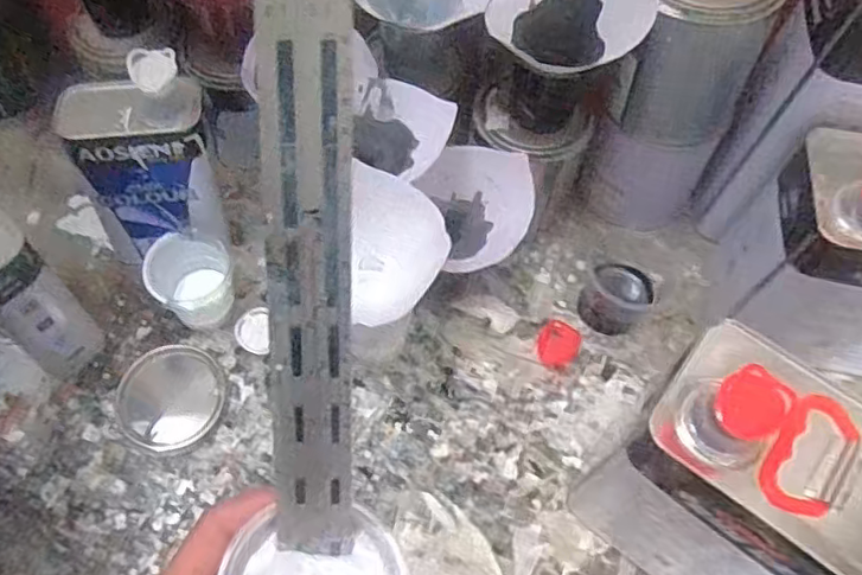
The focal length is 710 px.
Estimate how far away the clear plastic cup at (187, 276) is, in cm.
65.6
